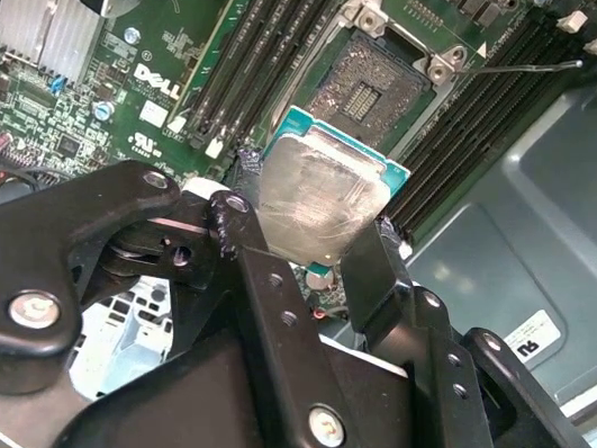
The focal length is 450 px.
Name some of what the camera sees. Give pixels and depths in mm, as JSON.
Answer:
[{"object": "case wall", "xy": [530, 226], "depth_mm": 229}, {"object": "circuit board", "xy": [175, 35], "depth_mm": 229}, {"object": "cpu", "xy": [322, 198], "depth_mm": 145}]

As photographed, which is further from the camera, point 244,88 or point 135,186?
point 244,88

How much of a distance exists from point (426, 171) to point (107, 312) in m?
0.231

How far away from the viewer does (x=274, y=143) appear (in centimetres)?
13.5

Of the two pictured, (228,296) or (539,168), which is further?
(539,168)

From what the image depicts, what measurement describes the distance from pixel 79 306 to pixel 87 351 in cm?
23.7

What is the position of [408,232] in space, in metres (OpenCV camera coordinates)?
(0.071, 0.006, 0.290)

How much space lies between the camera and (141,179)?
0.100 metres

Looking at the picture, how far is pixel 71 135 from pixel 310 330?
0.768ft

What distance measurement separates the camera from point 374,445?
72 millimetres

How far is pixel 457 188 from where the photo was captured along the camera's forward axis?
0.280 m

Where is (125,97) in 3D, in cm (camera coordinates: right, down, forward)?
(-9.6, -7.0, 24.5)

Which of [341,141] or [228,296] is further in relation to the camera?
[341,141]

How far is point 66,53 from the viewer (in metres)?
0.223

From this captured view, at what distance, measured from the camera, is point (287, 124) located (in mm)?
135

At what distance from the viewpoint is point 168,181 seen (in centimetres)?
10.6

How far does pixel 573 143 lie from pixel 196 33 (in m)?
0.203

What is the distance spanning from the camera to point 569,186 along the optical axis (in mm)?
224
